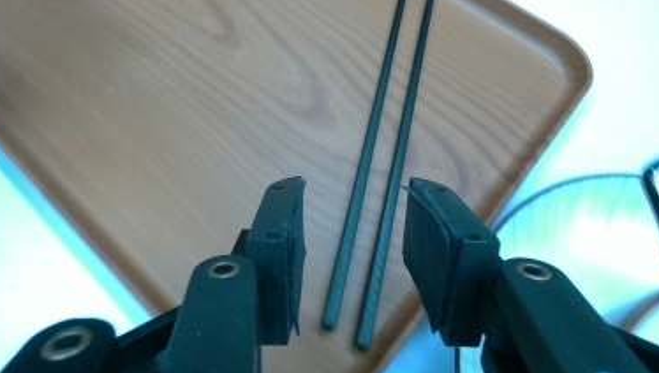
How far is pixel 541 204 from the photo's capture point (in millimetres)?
159

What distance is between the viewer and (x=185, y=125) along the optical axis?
0.189 meters

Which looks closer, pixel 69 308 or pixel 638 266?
pixel 69 308

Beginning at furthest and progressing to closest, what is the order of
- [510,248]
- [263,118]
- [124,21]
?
[124,21], [263,118], [510,248]

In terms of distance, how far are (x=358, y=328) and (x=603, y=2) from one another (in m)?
0.287

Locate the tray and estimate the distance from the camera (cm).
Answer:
(150, 97), 19.4 cm

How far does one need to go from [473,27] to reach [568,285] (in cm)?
21.9

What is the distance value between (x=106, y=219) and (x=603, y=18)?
328 millimetres

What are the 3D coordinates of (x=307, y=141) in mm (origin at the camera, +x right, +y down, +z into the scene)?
(-11, -22, 192)

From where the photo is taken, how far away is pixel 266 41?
0.724ft

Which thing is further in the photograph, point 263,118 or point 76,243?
point 263,118

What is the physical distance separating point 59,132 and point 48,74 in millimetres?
39

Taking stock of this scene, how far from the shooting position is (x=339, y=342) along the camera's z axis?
0.489 feet

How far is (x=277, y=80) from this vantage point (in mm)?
208

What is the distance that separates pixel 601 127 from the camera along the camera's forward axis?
0.220 meters

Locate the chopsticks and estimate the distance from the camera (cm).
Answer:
(400, 150), 19.4 cm

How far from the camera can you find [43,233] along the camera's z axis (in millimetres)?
159

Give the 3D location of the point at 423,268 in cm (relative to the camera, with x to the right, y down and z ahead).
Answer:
(2.1, 1.9, 8.7)

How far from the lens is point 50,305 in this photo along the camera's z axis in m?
0.146
